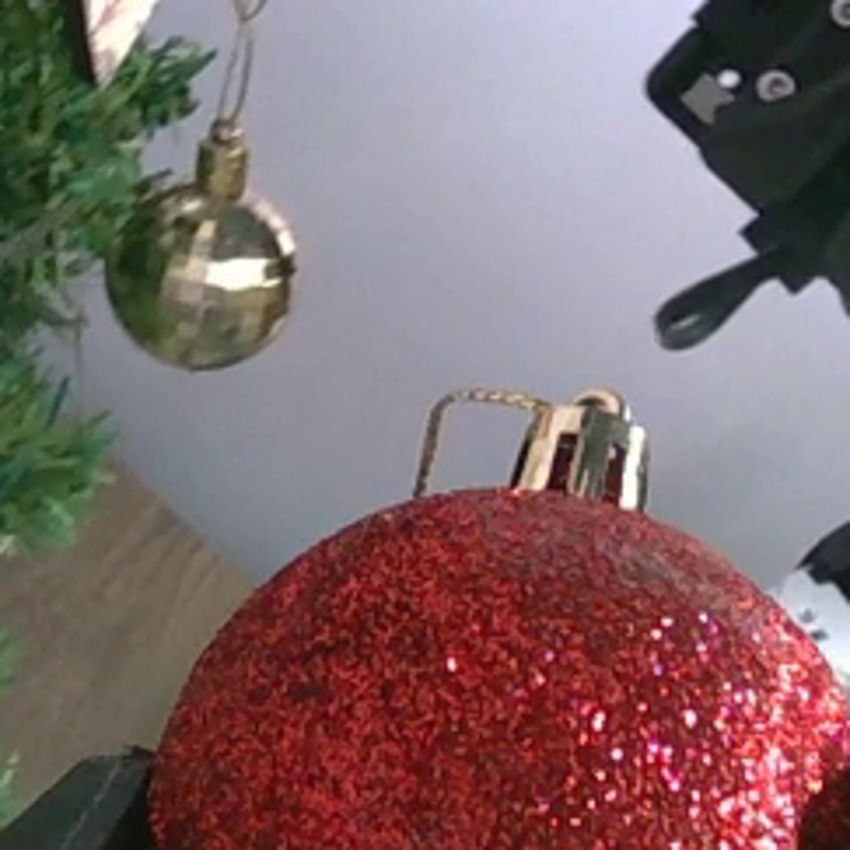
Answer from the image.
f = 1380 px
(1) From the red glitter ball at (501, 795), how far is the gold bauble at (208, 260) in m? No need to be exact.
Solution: 0.20
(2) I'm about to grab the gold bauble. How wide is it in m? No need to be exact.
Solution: 0.03
